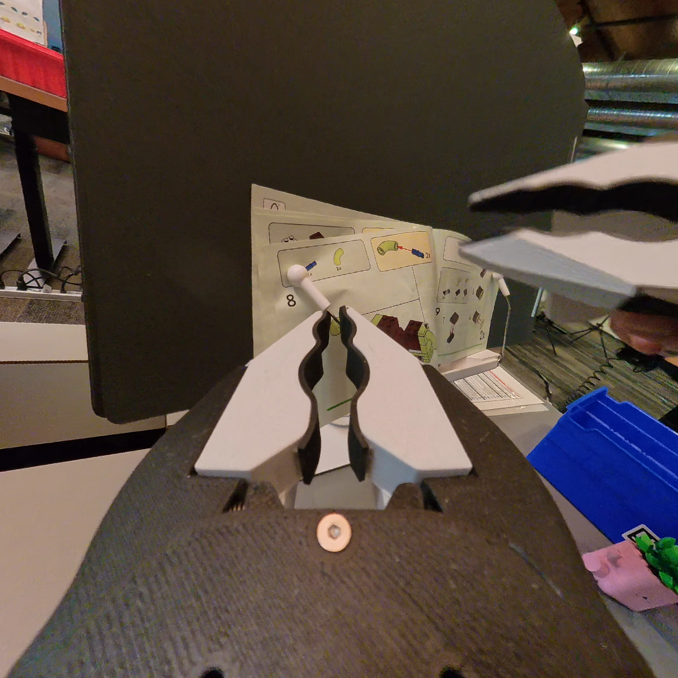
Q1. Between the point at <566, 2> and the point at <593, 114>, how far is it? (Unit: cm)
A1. Straight line: 159.2 centimetres.

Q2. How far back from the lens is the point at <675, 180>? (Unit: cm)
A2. It's 10.8 centimetres away.

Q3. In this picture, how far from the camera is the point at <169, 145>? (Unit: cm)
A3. About 10.2 centimetres from the camera.

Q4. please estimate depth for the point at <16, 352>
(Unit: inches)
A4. About 10.5 inches from the camera.

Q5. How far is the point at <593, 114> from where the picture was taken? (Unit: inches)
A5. Depth: 166.9 inches.

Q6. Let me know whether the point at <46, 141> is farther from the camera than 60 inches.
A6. Yes.

